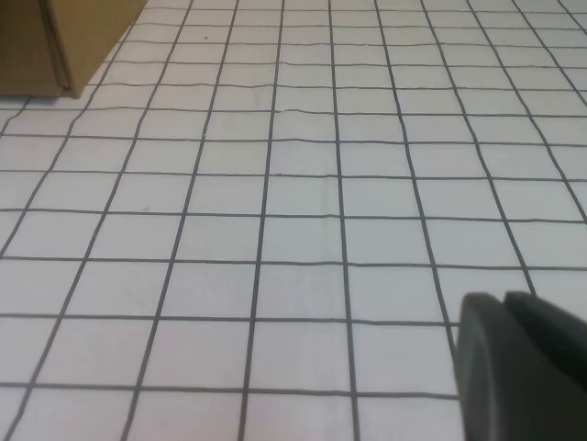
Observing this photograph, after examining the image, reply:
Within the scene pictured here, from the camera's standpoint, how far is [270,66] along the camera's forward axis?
0.480 metres

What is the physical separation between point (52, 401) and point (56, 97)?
0.276m

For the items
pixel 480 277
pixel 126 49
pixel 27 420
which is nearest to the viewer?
pixel 27 420

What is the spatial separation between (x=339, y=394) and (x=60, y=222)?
0.195m

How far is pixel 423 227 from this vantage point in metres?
0.328

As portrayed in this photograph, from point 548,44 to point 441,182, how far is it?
0.801 ft

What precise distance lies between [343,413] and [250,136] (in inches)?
8.76

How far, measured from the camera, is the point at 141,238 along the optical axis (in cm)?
32.2

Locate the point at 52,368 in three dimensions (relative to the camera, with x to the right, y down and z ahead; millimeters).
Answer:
(-108, 66, 258)

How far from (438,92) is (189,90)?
0.656ft

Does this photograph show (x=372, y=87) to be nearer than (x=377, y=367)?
No

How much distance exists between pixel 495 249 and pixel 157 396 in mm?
198

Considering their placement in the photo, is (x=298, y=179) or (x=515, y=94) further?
(x=515, y=94)

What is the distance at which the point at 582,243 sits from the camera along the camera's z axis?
1.042ft

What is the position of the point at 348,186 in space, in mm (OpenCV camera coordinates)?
(41, -26, 356)

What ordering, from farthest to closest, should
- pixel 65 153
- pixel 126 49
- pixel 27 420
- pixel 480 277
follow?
pixel 126 49 → pixel 65 153 → pixel 480 277 → pixel 27 420

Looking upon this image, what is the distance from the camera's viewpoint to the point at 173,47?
1.667 feet

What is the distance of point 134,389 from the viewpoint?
0.250 meters

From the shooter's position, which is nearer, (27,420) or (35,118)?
(27,420)

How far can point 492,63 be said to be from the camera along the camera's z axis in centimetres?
48.0

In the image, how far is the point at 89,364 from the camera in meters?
0.260

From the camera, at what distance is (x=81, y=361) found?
26.1 cm

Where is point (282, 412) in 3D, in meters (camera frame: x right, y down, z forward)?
(-0.001, 0.081, 0.241)
